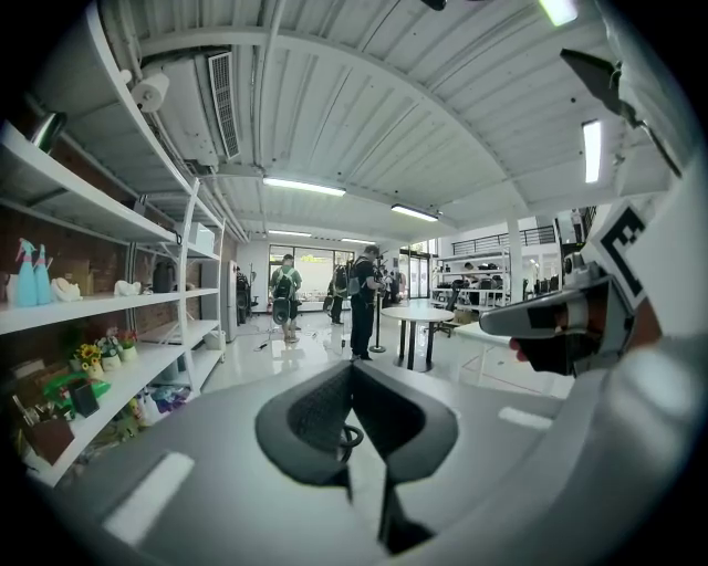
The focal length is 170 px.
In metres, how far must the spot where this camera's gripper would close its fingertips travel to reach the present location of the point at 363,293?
1.895

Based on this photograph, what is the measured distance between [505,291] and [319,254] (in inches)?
191.38

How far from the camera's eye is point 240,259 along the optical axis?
15.597 feet

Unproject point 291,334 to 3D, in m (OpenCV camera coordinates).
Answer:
(-1.221, 0.968, 3.170)

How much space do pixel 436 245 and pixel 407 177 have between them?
3.544 m

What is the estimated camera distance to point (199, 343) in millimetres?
2100

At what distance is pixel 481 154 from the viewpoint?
5.075 ft

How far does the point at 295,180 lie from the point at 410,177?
1.769 meters

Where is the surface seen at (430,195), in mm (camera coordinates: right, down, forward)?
(1486, -1736, 2803)

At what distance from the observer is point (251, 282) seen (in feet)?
14.749

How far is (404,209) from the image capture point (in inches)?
109.56

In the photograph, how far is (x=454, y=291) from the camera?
3305 millimetres

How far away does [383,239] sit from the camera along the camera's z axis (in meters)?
4.917

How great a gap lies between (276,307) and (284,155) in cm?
239.6

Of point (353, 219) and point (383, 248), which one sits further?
point (383, 248)

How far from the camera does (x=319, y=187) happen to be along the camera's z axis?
2103 millimetres

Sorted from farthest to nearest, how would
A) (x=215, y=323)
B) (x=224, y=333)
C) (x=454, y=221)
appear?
(x=454, y=221), (x=224, y=333), (x=215, y=323)

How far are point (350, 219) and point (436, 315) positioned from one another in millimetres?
3349

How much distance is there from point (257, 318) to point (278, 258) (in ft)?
6.438

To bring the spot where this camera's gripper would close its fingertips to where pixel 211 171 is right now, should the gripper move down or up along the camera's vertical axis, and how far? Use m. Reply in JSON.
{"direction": "up", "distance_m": 1.508}

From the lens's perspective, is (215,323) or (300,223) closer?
(215,323)

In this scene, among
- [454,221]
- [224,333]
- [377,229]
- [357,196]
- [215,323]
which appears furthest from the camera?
[377,229]

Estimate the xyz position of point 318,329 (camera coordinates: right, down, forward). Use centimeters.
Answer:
(-81.7, 103.7, 383.3)

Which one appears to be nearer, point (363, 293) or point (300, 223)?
point (363, 293)

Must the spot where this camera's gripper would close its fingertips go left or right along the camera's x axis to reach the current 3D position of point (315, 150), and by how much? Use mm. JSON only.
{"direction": "left", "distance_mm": 493}

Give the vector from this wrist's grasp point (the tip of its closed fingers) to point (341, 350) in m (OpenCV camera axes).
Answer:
(-0.194, 0.998, 2.493)

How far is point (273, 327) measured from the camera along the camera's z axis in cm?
378.0
